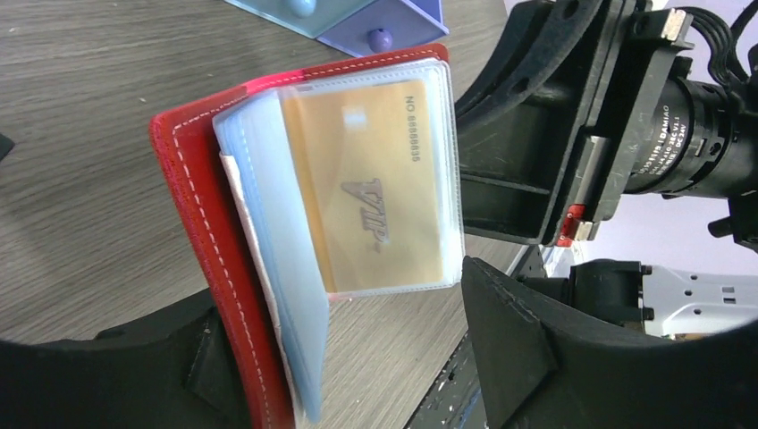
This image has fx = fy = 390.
If the image were mirrored left-to-right, which side would the orange-gold card located at [358, 129] be on relative to the wallet, left or right?
Answer: left
If a vertical crop line were drawn between the orange-gold card located at [358, 129] and the wallet, which side, left or right, should you keep to retain the orange-gold card located at [358, 129]?
Answer: right
